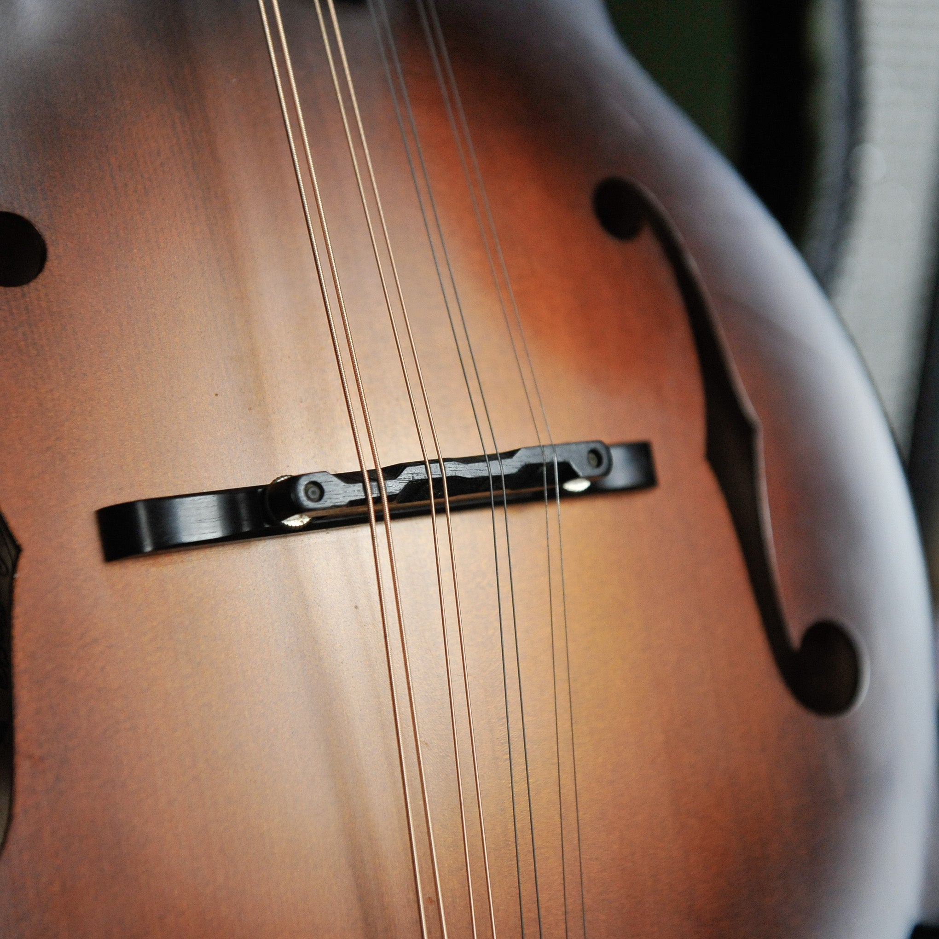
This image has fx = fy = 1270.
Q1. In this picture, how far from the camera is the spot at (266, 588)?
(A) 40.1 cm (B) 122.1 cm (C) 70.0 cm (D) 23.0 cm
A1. D

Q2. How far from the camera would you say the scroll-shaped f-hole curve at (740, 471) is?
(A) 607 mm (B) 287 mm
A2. B

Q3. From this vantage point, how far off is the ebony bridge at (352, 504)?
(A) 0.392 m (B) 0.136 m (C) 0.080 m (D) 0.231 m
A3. D

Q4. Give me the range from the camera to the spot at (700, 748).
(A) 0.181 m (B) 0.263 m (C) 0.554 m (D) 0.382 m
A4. B

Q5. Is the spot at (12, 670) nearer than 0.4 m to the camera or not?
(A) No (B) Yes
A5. B

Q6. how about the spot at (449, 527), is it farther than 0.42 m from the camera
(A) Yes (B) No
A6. B

